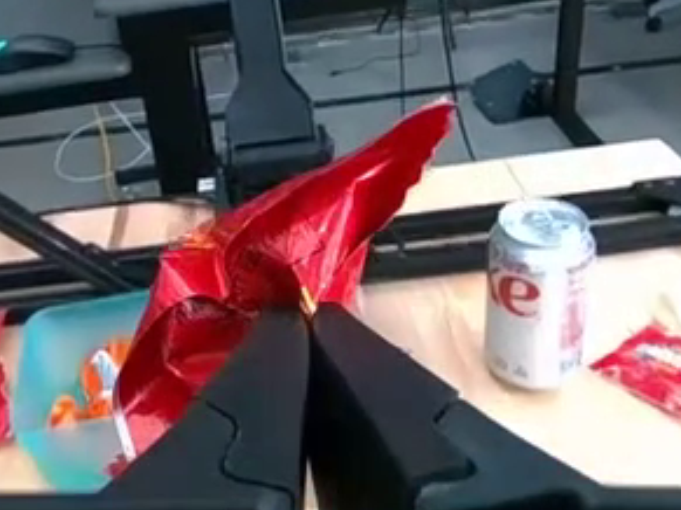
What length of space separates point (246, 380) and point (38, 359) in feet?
1.667

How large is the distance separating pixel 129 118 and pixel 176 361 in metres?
3.067

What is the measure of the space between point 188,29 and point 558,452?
0.693m

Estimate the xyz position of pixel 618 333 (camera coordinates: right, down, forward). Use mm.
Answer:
(203, 57, 601)

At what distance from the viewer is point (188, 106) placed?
1009 mm

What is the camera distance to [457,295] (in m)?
0.644

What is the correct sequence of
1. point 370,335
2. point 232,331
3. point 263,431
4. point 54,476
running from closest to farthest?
point 263,431 → point 370,335 → point 232,331 → point 54,476

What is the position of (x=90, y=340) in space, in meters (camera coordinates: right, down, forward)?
(-0.192, 0.065, 0.567)

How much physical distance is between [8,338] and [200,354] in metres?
0.568

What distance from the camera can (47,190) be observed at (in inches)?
100.88

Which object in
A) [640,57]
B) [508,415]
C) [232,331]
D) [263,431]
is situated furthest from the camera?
[640,57]

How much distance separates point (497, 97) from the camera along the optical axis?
284.9cm

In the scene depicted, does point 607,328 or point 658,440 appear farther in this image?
point 607,328

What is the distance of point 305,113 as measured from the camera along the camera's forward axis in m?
0.572

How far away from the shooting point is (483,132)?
274.8 cm

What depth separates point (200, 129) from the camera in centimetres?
103.0

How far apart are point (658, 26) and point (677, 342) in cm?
324.4

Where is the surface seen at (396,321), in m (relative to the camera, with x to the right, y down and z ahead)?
(0.042, 0.052, 0.623)

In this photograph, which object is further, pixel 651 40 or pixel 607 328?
pixel 651 40

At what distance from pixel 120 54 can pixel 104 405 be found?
62.3 centimetres

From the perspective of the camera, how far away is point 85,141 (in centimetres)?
288.1

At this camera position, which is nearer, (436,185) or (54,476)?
(54,476)

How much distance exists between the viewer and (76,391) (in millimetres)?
548
